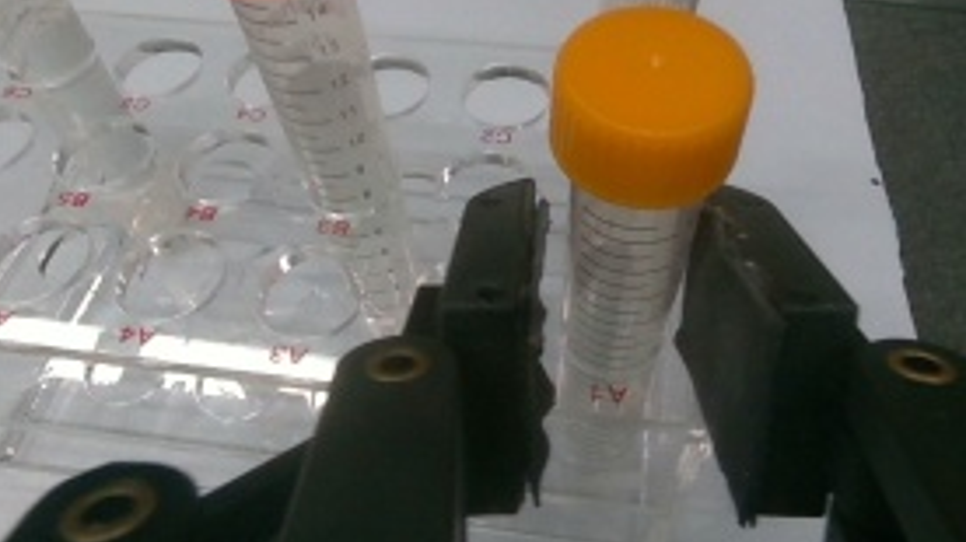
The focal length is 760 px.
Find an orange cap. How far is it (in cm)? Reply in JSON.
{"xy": [656, 82], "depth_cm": 6.4}
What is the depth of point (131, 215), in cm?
13.4
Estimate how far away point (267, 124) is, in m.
0.147
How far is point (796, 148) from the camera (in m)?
0.235
